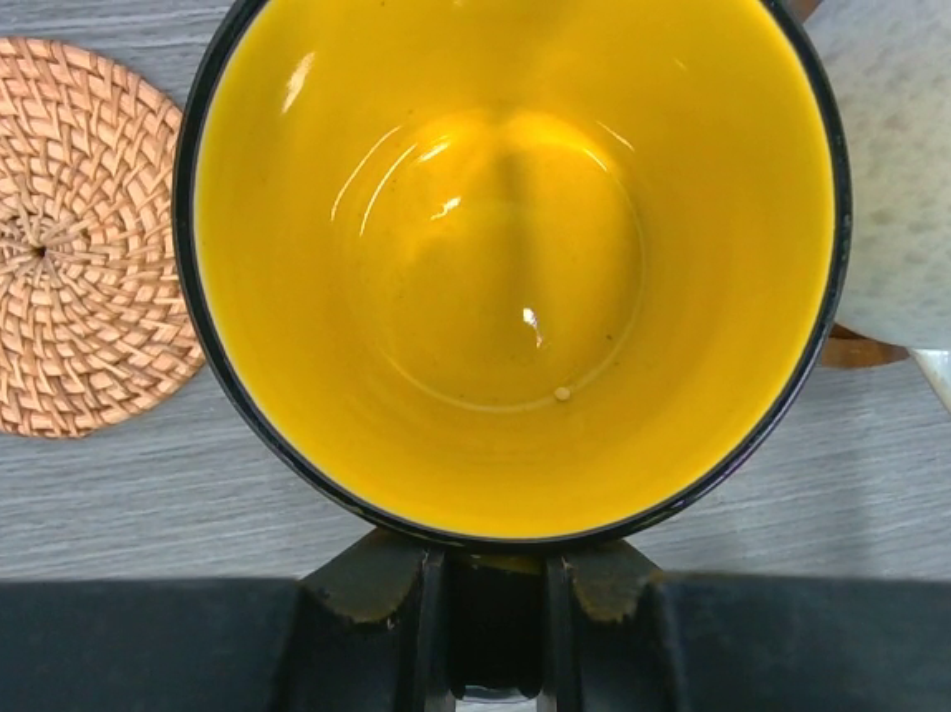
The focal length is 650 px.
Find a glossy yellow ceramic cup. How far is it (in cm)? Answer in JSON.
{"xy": [512, 249], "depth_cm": 13.8}
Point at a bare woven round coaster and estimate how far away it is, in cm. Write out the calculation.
Pixel: (85, 340)
Endpoints: (87, 52), (87, 432)
Span in pixels = 432 - 52 = 380 px
True span: about 10.3 cm
Distance from the camera = focal length * true span / span in pixels = 650 * 10.3 / 380 = 17.6 cm
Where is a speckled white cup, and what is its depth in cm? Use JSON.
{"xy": [931, 75], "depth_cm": 11.0}
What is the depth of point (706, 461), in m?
0.087
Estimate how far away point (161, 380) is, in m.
0.183
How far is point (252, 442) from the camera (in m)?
0.193
